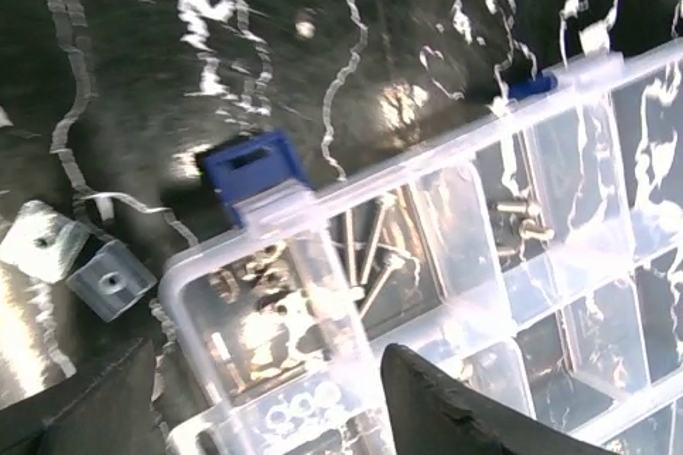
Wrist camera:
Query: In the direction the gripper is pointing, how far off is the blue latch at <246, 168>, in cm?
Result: 5.4 cm
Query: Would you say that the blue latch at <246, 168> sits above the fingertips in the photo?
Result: yes
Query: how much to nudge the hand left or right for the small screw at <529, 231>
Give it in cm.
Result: 10.7 cm right
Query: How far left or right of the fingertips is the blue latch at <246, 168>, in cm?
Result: 0.7 cm left
